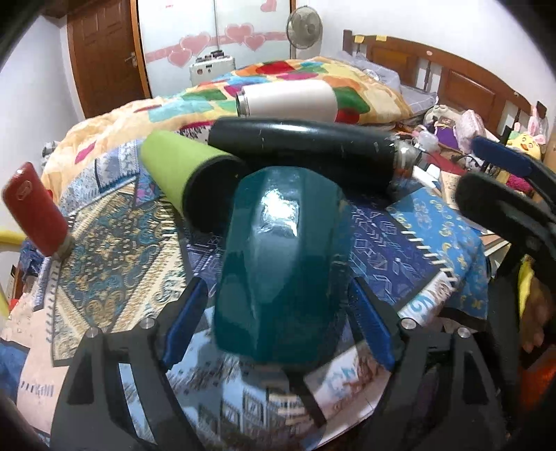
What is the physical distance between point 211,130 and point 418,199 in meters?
0.233

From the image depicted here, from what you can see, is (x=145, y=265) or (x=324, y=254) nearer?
(x=324, y=254)

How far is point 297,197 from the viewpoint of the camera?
0.301ft

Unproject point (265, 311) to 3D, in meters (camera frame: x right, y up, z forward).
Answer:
(-0.005, -0.033, 0.076)

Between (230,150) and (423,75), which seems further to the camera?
(423,75)

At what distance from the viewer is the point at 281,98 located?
0.240 meters

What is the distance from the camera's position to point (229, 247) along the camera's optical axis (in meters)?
0.092

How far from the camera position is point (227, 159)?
14.4 cm

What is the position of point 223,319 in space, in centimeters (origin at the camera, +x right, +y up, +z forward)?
(-2.4, -4.2, 8.3)

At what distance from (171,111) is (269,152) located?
1.437ft

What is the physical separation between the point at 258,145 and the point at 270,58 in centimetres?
216.1

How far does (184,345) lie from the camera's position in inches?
2.84

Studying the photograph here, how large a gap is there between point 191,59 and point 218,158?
204.4cm

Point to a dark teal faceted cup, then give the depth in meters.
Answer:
(281, 264), 0.080 meters

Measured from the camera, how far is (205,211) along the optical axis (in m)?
0.152

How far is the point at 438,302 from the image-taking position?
4.62 inches

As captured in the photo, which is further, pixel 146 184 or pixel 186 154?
pixel 146 184

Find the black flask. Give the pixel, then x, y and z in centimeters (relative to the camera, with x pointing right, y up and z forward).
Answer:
(306, 149), at (2.4, 6.5, 18.0)

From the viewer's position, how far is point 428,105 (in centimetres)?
80.4
